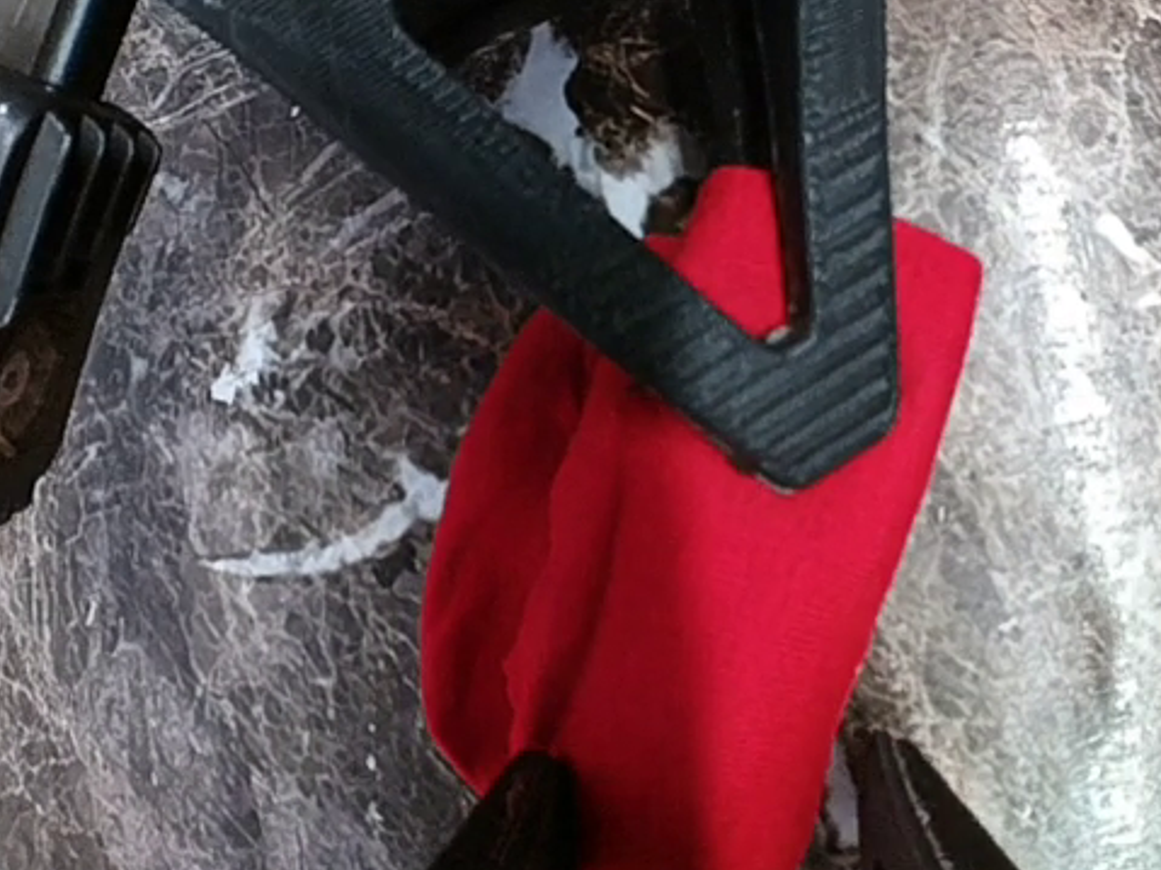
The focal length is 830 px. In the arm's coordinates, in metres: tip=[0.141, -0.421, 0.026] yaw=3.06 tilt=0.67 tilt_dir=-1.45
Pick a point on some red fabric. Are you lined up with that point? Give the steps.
Red fabric: pixel (645, 616)
Going straight down, the gripper lands at: (715, 775)
Error right in the picture ≈ -0.005 m
Error up in the picture ≈ 0.021 m
Picture right, in the arm's axes = (cos(yaw), sin(yaw)) = (cos(3.06), sin(3.06)) = (-0.997, 0.082)
Picture up, in the arm's axes = (-sin(yaw), cos(yaw)) = (-0.082, -0.997)
Move = error right × picture right + error up × picture up = -0.005 × (-0.997, 0.082) + 0.021 × (-0.082, -0.997) = (0.003, -0.021) m
New position = tip + move = (0.141, -0.421) + (0.003, -0.021) = (0.144, -0.442) m
Length of the move = √(0.003² + (-0.021)²) = 0.021 m
Lined up (within 0.02 m)? 0.021 ≥ 0.02, so no
